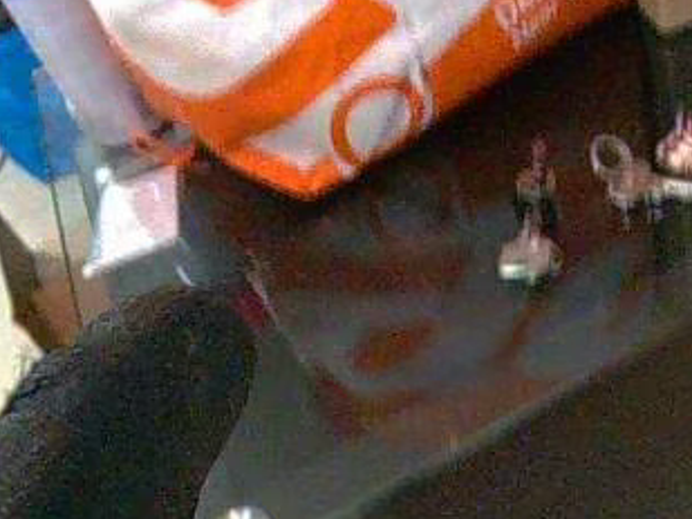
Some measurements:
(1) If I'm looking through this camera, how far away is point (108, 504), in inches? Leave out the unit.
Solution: 2.9
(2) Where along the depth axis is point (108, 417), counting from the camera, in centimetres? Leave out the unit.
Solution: 7.5
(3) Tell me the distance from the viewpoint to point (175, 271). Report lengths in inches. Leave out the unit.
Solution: 21.0
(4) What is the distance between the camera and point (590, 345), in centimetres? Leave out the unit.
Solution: 39.6
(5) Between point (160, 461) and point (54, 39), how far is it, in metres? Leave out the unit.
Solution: 0.524
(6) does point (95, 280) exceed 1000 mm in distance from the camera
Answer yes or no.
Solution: no
